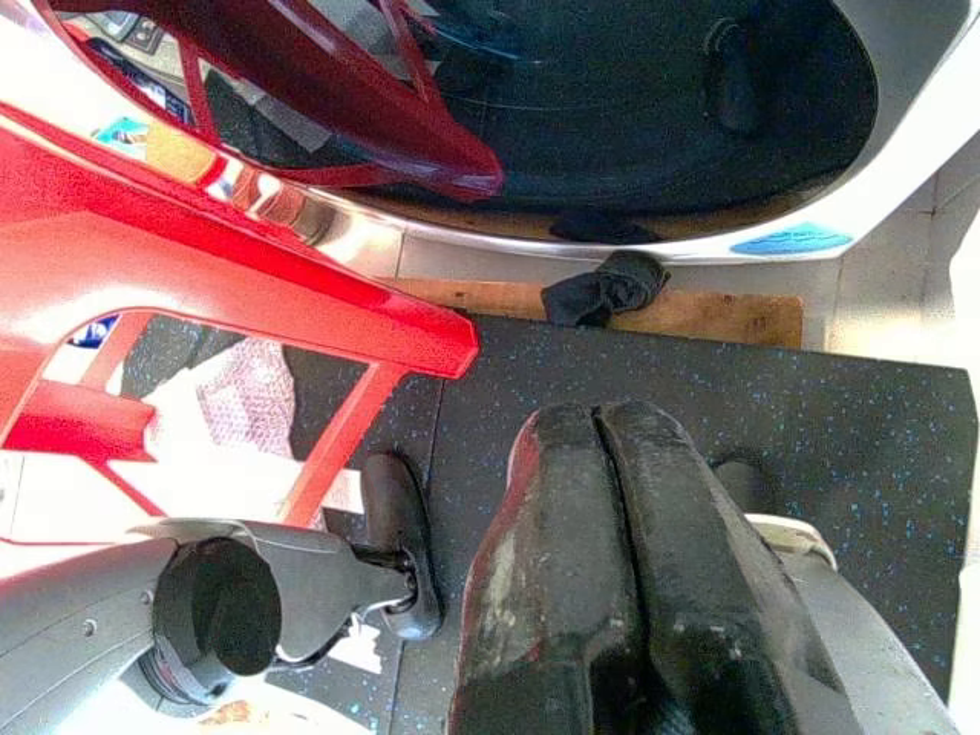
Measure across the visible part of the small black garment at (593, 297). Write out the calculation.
Actual size: about 13.5 cm
Endpoints: (548, 320), (659, 265)
Apparent size = sqrt((659 - 548)^2 + (320 - 265)^2) = 124 px
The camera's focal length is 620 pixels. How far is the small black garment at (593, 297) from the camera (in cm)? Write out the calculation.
Distance = focal length * actual size / apparent size = 620 * 13.5 / 124 = 67.5 cm
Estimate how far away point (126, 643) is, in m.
0.27
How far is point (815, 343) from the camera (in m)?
0.68
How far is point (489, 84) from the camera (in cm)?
56.0
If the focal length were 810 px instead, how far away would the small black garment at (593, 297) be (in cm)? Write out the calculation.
Distance = focal length * actual size / apparent size = 810 * 13.5 / 124 = 88.2 cm
